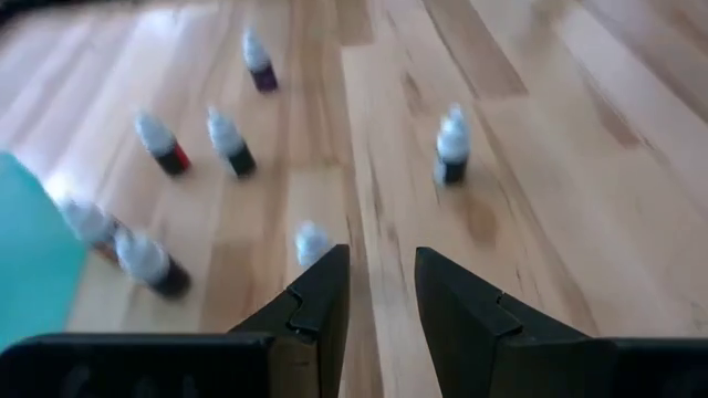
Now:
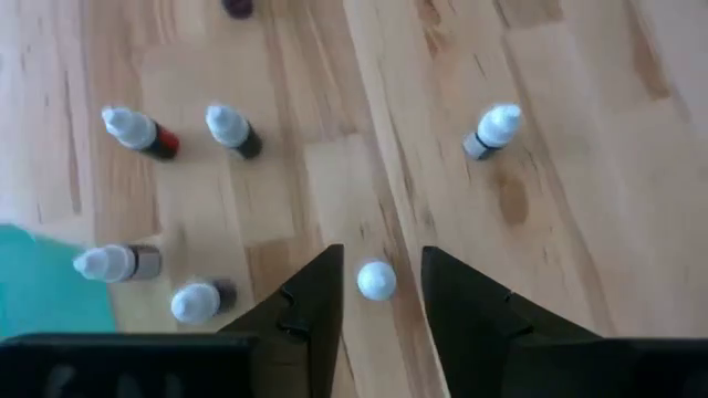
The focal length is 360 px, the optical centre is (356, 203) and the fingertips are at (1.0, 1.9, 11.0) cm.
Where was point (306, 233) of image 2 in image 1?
[273, 238]
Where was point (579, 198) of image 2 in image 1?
[554, 226]
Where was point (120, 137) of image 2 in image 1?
[142, 136]
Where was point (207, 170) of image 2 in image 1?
[204, 186]
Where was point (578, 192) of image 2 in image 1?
[553, 222]
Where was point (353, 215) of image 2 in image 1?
[320, 226]
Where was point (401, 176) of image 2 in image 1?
[371, 199]
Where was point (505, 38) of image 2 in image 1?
[476, 105]
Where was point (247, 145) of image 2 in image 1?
[240, 158]
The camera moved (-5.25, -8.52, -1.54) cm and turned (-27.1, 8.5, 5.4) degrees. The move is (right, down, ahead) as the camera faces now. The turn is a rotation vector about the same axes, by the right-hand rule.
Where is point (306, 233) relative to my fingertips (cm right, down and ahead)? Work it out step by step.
Match in image 1: (273, 238)
Lens distortion: small
With the camera's turn undone = (273, 238) rotated by (27.1, -8.5, -5.4) degrees = (201, 70)
Parallax in y = 70 - 233 = -163 px
Pixels from centre = 70 - 203 = -133 px
Depth = (focal length * move down - pixels from centre * move ahead) / parallax = (360 * (-8.52) - (-133) * (-1.54)) / (-163) = (-3067.2 - 204.82) / (-163) = -3272.02 / (-163) = 20.1 cm
Right of the camera = (x - centre x) * depth / focal length = (306 - 356) * 20.1 / 360 = -2.8 cm
Down from the camera = (y - centre y) * depth / focal length = (233 - 203) * 20.1 / 360 = 1.7 cm
Offset = (right, down, depth) - fingertips = (-2.8, 1.7, 20.1) - (1.0, 1.9, 11.0) = (-3.8, -0.2, 9.1) cm
Between the fingers? no
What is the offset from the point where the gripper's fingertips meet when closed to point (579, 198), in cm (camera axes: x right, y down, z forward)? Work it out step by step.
Match in image 1: (554, 226)
Lens distortion: small
With the camera's turn undone = (554, 226) rotated by (27.1, -8.5, -5.4) degrees = (497, 34)
Parallax in y = 34 - 198 = -164 px
Pixels from centre = 34 - 203 = -169 px
Depth = (focal length * move down - pixels from centre * move ahead) / parallax = (360 * (-8.52) - (-169) * (-1.54)) / (-164) = (-3067.2 - 260.26) / (-164) = -3327.46 / (-164) = 20.3 cm
Right of the camera = (x - centre x) * depth / focal length = (579 - 356) * 20.3 / 360 = 12.6 cm
Down from the camera = (y - centre y) * depth / focal length = (198 - 203) * 20.3 / 360 = -0.3 cm
Offset = (right, down, depth) - fingertips = (12.6, -0.3, 20.3) - (1.0, 1.9, 11.0) = (11.6, -2.2, 9.3) cm
Between the fingers? no
